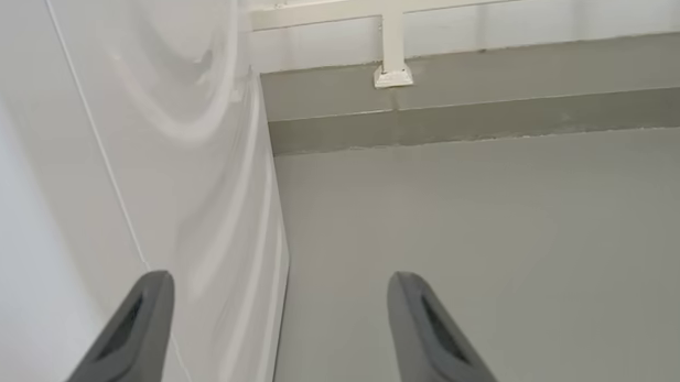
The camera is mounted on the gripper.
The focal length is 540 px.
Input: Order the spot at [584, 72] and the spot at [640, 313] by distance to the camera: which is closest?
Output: Between the spot at [584, 72] and the spot at [640, 313], the one closer to the camera is the spot at [640, 313].
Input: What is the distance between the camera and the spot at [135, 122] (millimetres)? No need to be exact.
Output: From the lens, the spot at [135, 122] is about 253 mm away.
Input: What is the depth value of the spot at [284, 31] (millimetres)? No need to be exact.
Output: From the lens, the spot at [284, 31] is about 1047 mm away.
